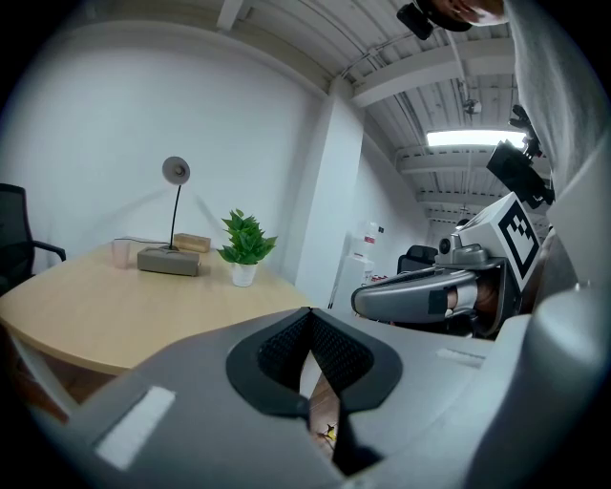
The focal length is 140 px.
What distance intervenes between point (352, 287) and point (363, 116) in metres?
1.974

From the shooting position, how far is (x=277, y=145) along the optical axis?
1076 mm

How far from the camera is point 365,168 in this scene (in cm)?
178.6

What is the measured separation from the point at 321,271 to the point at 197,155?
4.371ft

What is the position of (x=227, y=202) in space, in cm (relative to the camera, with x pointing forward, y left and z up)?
(95.2, 59.3, 29.1)

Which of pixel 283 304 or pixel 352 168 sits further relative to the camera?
pixel 352 168

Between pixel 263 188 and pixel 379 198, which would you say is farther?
pixel 379 198

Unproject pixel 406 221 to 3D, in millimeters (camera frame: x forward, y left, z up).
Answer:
(2917, -2229, 496)

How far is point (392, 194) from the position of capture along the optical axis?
7.705ft

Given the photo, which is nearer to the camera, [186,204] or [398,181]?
[186,204]

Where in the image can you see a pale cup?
(118, 251)

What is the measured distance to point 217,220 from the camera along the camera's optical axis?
0.930 m

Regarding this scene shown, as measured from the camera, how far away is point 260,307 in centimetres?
41.2

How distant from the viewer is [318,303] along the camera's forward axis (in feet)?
4.311

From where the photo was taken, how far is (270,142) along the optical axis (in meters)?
1.039

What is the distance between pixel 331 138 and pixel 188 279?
144.2 cm

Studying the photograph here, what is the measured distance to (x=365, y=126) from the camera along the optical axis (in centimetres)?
155.5

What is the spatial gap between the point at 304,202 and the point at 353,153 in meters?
0.774
